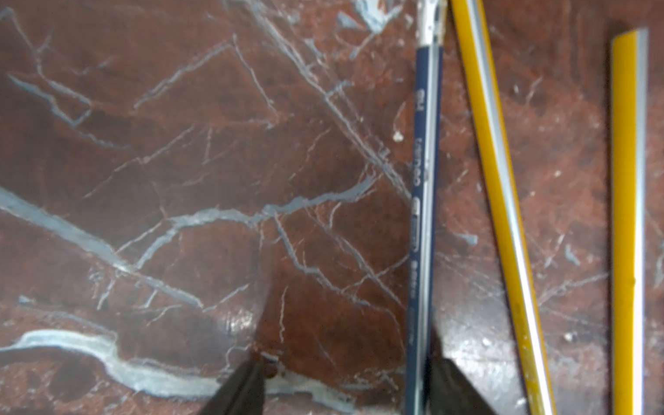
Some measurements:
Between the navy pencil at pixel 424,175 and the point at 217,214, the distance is 6.3 cm.
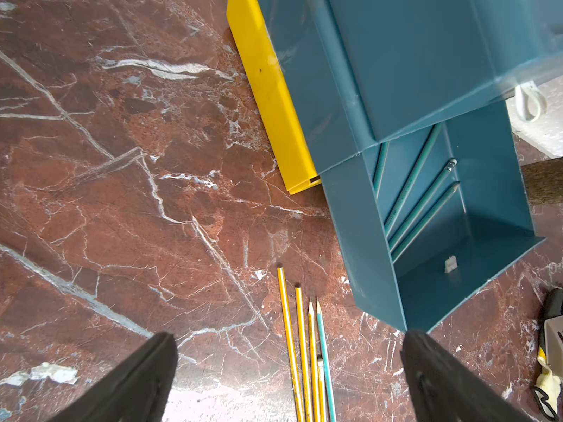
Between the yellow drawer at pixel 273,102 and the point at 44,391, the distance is 30.1 cm.
